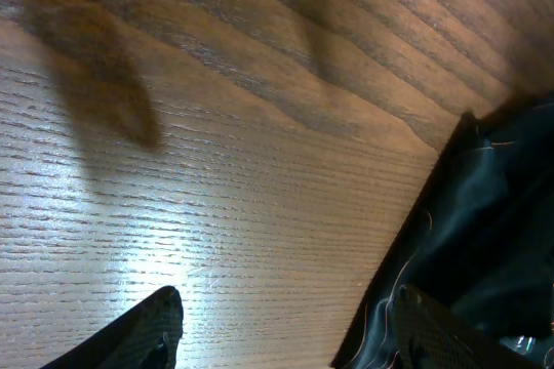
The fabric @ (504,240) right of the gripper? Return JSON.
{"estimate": true}
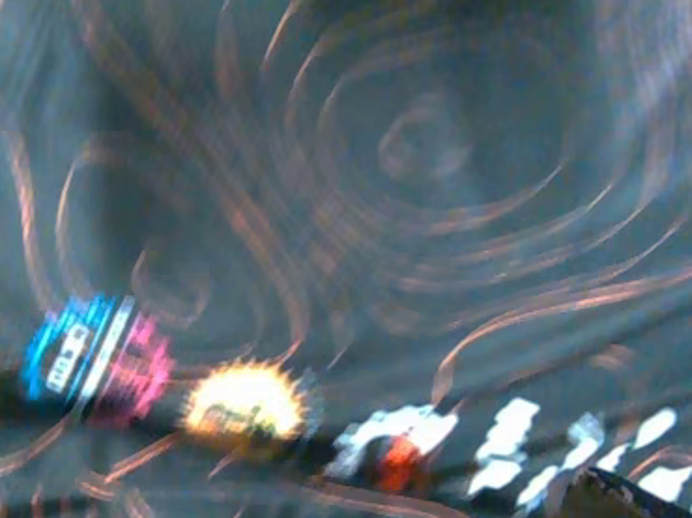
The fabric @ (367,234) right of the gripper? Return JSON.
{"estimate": true}
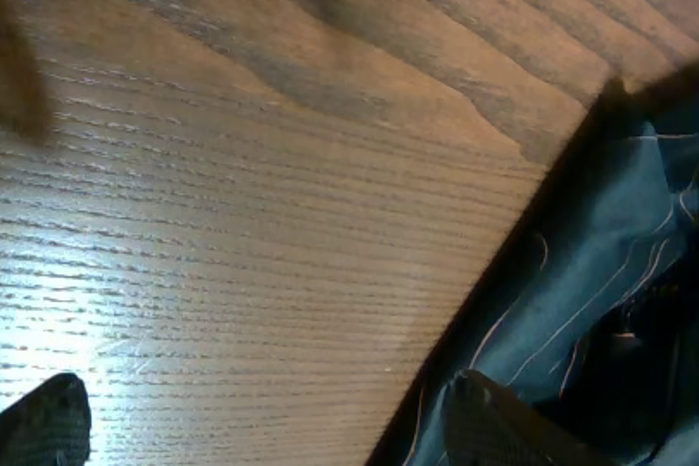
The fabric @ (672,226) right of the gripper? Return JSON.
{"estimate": true}
